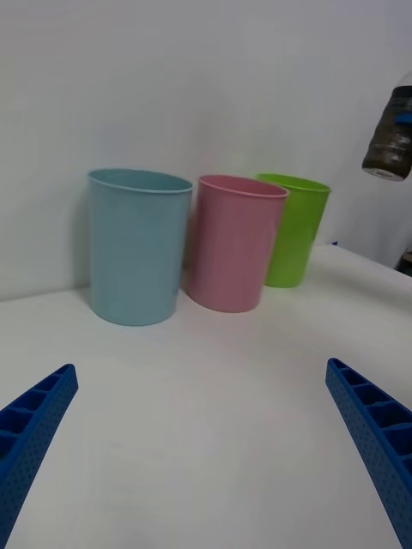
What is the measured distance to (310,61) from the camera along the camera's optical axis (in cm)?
68.6

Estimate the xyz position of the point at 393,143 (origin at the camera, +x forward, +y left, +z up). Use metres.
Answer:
(0.423, -0.239, 0.168)

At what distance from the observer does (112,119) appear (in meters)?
0.509

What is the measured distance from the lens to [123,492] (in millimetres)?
294

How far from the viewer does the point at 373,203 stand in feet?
3.590

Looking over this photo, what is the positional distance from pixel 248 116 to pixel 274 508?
0.632 m

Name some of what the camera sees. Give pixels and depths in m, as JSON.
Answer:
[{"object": "bottle", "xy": [392, 135], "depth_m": 0.423}, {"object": "green bin", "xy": [293, 227], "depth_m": 0.661}]

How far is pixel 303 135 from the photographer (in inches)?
30.30

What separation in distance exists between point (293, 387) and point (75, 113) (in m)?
0.484

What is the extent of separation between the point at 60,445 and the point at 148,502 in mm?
103

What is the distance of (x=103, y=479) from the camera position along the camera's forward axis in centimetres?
30.2

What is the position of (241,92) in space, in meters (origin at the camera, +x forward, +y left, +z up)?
(0.623, -0.068, 0.342)

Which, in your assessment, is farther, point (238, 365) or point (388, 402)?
point (238, 365)

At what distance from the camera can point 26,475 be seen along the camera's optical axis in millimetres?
102

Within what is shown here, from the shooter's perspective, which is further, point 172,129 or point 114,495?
point 172,129

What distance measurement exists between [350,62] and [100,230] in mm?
700

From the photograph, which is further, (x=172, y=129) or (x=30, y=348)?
(x=172, y=129)

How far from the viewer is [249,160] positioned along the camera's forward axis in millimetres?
700
